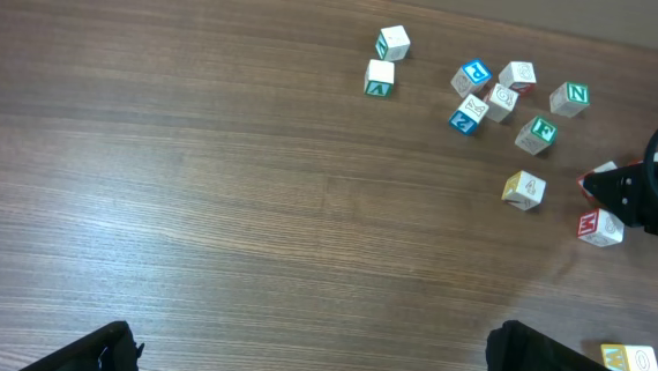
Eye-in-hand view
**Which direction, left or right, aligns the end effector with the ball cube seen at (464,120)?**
Right.

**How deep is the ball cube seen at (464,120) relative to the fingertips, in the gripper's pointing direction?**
Approx. 38.1 cm.

